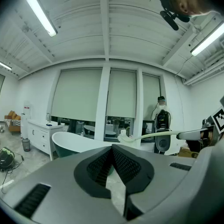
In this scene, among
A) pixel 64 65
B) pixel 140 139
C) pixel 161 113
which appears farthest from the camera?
pixel 64 65

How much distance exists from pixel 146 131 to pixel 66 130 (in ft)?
7.86

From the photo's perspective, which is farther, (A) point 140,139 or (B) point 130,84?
(B) point 130,84

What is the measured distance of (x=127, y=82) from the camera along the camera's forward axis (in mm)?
1734

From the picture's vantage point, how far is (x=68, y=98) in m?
1.67

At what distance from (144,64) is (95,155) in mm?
2356

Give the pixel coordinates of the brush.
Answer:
[158, 133]

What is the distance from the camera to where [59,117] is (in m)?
1.80

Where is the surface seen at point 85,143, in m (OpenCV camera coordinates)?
(-0.584, 0.710, 1.343)

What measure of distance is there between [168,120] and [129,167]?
1335 millimetres

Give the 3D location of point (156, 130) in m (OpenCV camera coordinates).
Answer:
(0.870, 0.370, 1.138)

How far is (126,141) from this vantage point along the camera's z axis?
0.34 m

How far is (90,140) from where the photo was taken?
1.37 metres

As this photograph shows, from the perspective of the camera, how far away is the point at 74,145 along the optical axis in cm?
125.3

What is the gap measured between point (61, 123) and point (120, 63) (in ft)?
7.33

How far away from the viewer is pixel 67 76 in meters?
1.75

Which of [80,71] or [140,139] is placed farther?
[80,71]

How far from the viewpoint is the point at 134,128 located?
5.590ft
